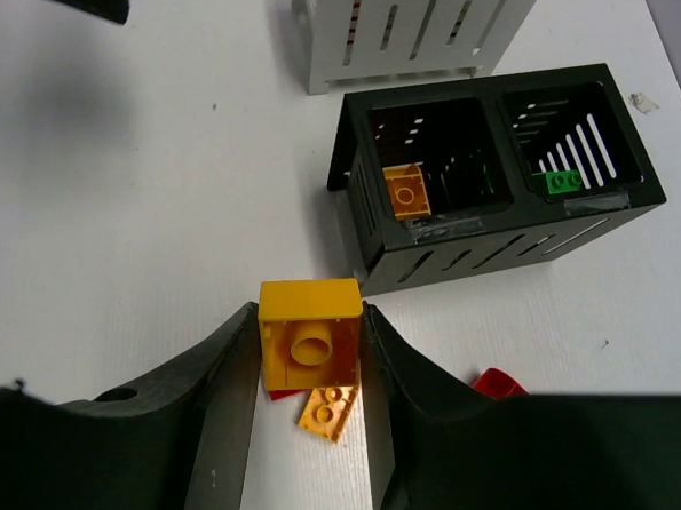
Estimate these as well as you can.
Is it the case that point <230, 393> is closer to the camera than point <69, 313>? Yes
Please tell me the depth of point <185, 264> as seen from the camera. 0.369 metres
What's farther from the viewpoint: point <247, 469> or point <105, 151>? Point <105, 151>
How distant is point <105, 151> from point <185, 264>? 0.130 metres
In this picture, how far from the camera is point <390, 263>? 0.282 metres
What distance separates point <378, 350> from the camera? 0.104 metres
